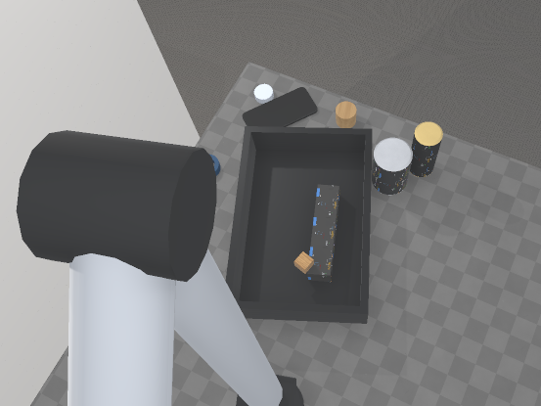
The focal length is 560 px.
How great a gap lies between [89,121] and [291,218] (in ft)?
1.865

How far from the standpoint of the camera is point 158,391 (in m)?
0.309

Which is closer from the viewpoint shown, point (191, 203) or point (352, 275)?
point (191, 203)

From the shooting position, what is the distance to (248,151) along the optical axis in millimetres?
1146

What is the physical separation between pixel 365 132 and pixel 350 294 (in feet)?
1.069

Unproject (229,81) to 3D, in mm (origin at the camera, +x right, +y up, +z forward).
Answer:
(-173, 519, 2457)

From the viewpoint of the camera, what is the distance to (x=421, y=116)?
2.266 m

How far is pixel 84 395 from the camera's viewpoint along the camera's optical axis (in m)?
0.299

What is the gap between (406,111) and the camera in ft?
7.501

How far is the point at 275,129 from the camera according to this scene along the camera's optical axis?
45.48 inches

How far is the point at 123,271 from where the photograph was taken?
29.2 centimetres

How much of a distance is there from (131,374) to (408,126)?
1013mm

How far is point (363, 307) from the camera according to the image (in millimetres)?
976

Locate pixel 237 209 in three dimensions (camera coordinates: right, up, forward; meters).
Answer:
(-0.063, -0.013, 1.089)

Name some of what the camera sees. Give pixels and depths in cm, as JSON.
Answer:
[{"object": "cylinder", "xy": [345, 114], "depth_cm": 119.2}, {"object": "box", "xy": [324, 233], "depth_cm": 107.7}, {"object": "can", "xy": [391, 165], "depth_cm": 104.8}]

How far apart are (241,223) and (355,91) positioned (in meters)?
1.428
